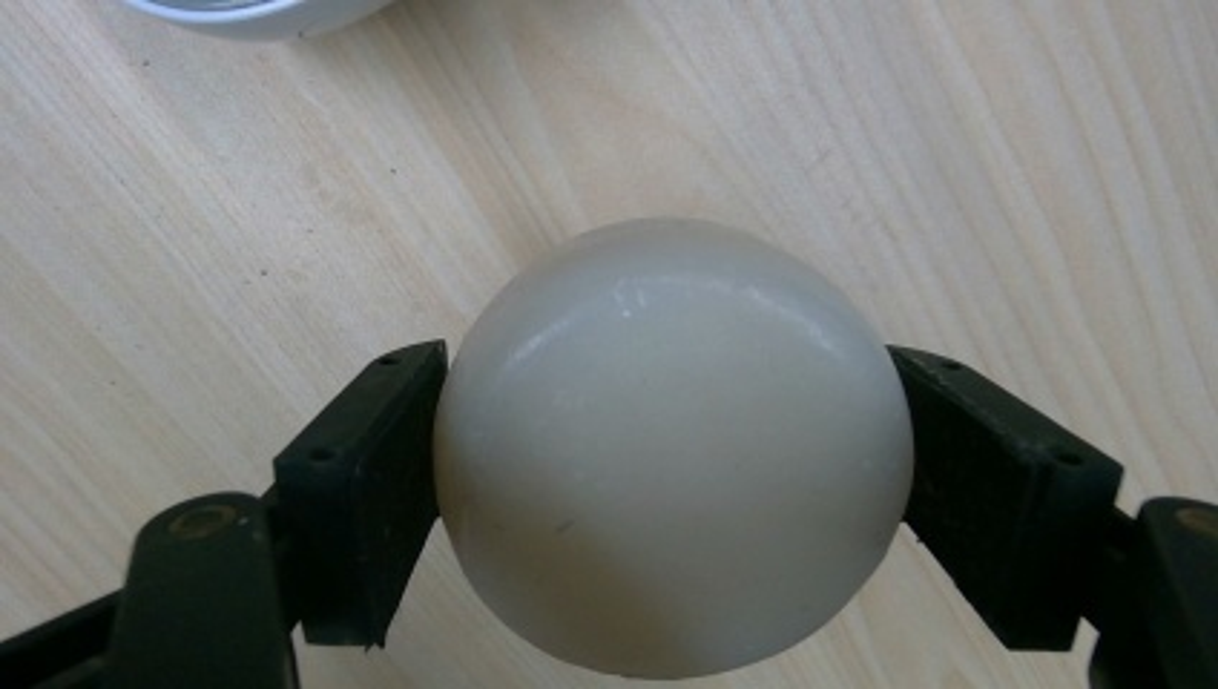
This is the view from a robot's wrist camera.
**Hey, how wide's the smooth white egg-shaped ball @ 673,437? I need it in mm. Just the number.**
63

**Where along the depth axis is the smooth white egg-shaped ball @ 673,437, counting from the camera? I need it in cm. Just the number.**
8

